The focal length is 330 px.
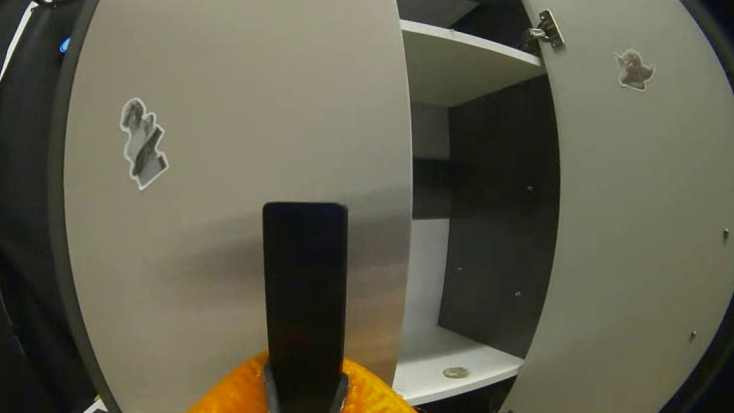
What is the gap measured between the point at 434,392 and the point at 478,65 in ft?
1.464

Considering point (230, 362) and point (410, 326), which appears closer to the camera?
point (230, 362)

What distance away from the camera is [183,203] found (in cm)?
19.0

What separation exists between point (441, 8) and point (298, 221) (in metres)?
0.512

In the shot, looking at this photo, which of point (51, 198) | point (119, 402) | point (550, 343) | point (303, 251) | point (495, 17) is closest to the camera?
point (303, 251)

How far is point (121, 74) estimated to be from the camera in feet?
0.531

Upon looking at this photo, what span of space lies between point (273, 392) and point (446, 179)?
53.7 centimetres

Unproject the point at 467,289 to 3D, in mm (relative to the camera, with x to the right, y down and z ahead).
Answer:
(180, 161, 516)

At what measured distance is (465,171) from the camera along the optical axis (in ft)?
1.743

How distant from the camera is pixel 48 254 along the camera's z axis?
44.3 cm

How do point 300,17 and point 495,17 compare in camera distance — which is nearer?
point 300,17

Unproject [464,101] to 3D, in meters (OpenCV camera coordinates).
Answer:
(0.176, -0.205, 0.507)

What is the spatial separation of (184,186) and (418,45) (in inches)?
11.04

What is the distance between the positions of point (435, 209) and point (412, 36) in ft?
1.217

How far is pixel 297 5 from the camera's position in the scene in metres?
0.207

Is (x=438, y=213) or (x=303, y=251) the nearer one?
(x=303, y=251)

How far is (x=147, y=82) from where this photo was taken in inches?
6.75

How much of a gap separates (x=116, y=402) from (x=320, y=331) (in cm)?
27.3

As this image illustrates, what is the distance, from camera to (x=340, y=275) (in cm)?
11.3

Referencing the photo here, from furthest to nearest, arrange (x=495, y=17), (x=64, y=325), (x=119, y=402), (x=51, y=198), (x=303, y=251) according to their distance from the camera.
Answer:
1. (x=64, y=325)
2. (x=495, y=17)
3. (x=119, y=402)
4. (x=51, y=198)
5. (x=303, y=251)

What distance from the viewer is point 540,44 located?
0.971 ft

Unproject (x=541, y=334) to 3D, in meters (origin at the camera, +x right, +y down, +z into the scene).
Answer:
(0.224, 0.173, 0.319)

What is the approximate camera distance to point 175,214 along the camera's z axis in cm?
18.8
